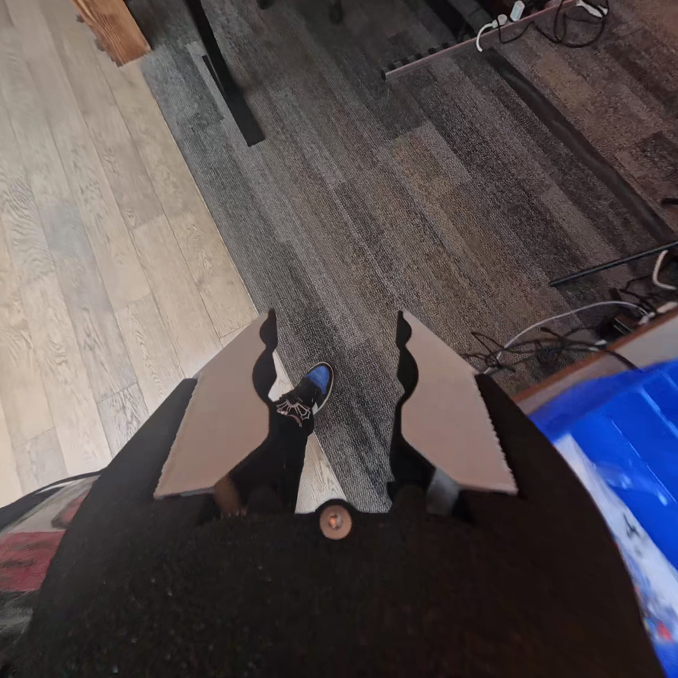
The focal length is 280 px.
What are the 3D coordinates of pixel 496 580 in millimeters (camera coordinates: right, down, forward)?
(25, 38, 45)

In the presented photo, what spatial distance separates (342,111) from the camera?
4.049 ft

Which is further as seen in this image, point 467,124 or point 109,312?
point 467,124

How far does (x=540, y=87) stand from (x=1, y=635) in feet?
6.16

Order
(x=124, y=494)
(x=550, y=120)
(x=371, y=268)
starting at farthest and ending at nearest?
(x=550, y=120) > (x=371, y=268) > (x=124, y=494)

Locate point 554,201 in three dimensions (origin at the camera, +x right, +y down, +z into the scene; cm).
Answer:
(81.3, -52.1, 107.5)

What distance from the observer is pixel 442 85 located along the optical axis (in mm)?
1225

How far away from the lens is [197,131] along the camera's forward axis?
49.79 inches

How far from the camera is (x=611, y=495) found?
0.24 metres

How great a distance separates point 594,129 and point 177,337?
181.3 cm

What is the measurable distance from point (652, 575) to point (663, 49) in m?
2.01

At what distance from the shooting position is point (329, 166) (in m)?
1.18

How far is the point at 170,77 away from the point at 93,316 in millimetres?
1178

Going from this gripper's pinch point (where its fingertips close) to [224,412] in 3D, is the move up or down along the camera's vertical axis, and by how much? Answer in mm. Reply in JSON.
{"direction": "down", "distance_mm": 35}

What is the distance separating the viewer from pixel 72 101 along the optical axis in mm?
1353

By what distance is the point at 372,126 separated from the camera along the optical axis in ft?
3.96

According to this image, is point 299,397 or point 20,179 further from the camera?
point 20,179

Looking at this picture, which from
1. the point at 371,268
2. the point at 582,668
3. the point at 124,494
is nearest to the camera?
the point at 582,668

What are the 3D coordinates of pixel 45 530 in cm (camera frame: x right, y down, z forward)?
(-14.8, 9.7, 14.4)

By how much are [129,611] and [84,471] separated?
133.6 cm

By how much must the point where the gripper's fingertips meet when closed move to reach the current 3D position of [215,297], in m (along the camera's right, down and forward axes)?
(-0.471, -0.144, 0.932)

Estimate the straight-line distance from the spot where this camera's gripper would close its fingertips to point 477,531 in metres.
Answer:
0.12

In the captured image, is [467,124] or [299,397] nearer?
[299,397]

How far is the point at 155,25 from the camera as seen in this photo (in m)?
1.42

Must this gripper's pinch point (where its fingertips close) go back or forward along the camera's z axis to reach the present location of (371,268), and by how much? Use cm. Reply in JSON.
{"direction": "forward", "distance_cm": 91.8}

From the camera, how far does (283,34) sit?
1.35m

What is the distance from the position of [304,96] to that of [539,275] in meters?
1.24
